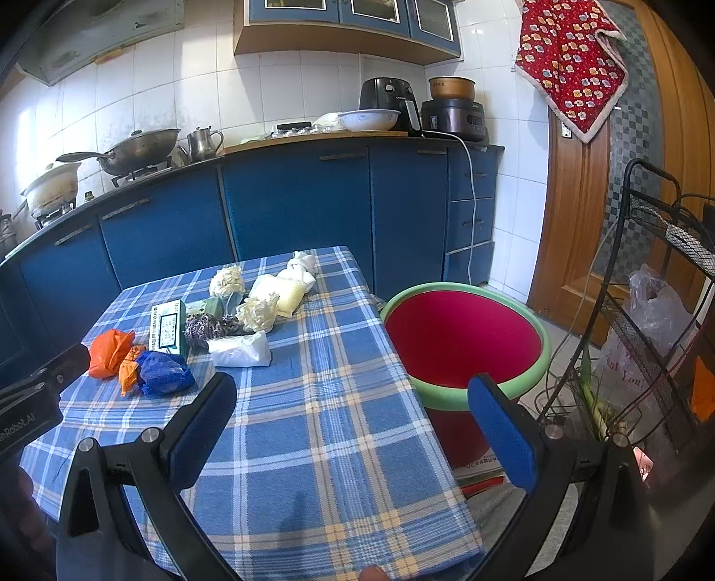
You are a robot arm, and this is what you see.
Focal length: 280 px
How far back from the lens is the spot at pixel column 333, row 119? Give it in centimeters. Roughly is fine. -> 91 centimeters.
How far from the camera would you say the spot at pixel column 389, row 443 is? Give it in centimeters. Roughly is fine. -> 19 centimeters.
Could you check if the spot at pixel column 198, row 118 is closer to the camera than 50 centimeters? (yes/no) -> No.
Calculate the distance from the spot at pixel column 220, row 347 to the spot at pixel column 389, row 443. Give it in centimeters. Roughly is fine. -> 20 centimeters.
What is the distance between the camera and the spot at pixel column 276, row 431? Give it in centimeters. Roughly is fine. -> 21 centimeters.
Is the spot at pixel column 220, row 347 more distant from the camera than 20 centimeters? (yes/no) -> Yes.
